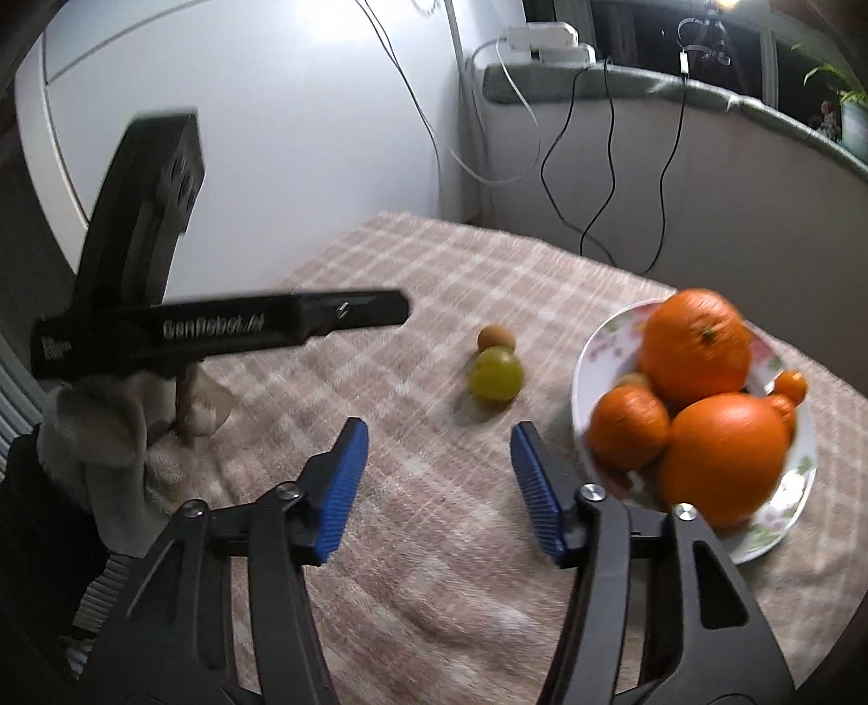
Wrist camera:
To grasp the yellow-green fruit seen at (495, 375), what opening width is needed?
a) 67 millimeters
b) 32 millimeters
b) 32 millimeters
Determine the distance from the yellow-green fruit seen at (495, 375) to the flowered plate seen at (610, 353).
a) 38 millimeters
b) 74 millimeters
b) 74 millimeters
